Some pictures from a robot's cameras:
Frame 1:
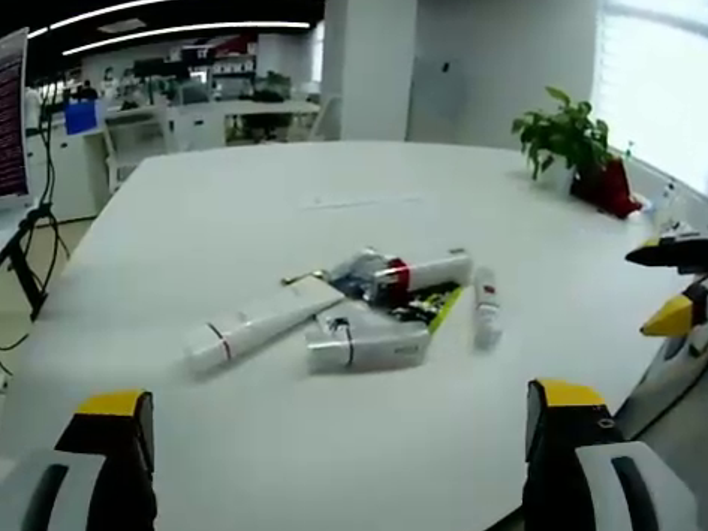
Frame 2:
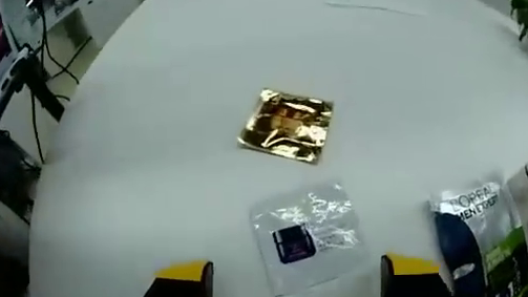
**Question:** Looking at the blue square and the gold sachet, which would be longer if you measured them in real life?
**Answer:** the gold sachet

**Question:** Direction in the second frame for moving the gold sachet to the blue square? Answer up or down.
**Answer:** down

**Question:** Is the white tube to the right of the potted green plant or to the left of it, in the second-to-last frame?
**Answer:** left

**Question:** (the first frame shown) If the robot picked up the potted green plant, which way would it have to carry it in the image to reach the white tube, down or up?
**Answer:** down

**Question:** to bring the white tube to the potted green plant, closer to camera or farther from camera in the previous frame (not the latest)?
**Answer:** farther

